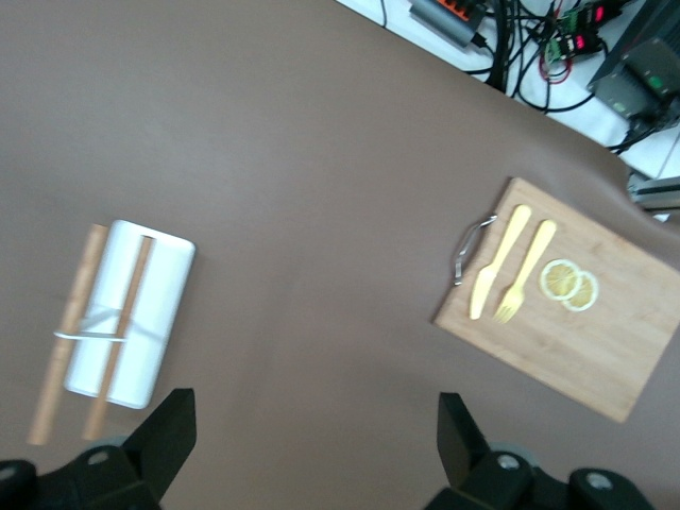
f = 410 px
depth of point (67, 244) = 542 mm
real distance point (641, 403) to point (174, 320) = 702 mm
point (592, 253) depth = 590 mm
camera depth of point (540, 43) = 578 mm
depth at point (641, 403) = 624 mm
